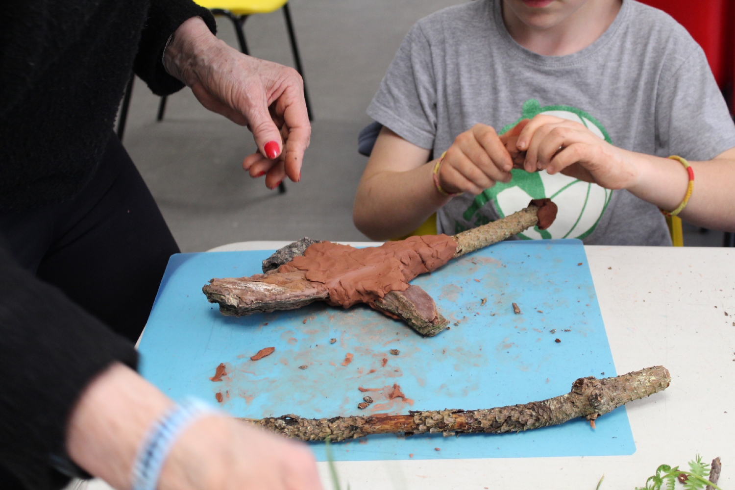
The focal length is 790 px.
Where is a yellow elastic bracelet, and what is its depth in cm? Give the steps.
Location: (688, 187)
Edge pixels: (675, 215), (687, 161)
Size in pixels = √((687 - 675)² + (215 - 161)²) = 55 px
Physical size ≈ 5.5 cm
Distance = focal length × physical size / size in pixels = 790 × 5.5 / 55 = 79.0 cm
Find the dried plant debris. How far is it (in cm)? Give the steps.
Location: (485, 422)
Edge pixels: (244, 419), (667, 386)
Size in pixels = √((667 - 244)² + (419 - 386)²) = 424 px
Physical size ≈ 32.6 cm
Distance = focal length × physical size / size in pixels = 790 × 32.6 / 424 = 60.7 cm
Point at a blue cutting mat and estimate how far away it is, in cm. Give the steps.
Location: (419, 364)
Edge pixels: (139, 346), (610, 357)
Size in pixels = √((610 - 139)² + (357 - 346)²) = 471 px
Physical size ≈ 40.5 cm
Distance = focal length × physical size / size in pixels = 790 × 40.5 / 471 = 67.9 cm
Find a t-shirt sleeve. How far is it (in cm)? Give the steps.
Location: (408, 92)
Edge pixels: (405, 139), (414, 25)
Size in pixels = √((414 - 405)² + (139 - 25)²) = 114 px
Physical size ≈ 13.6 cm
Distance = focal length × physical size / size in pixels = 790 × 13.6 / 114 = 94.2 cm
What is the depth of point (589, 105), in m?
0.887
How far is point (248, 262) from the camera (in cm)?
79.5
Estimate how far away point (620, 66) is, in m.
0.872
